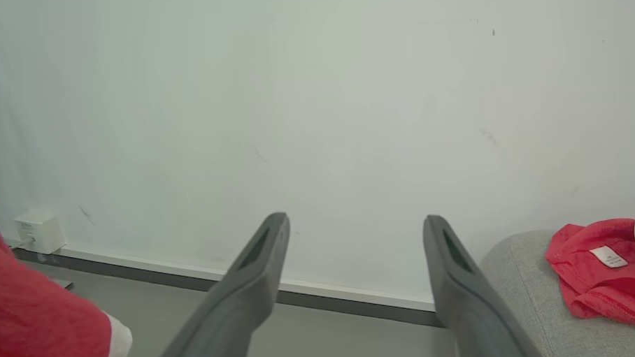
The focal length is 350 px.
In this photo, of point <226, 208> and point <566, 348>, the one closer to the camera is point <566, 348>.
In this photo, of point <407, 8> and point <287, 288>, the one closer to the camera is point <407, 8>.
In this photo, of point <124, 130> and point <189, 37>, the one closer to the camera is point <189, 37>.
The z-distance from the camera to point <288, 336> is 724 mm.
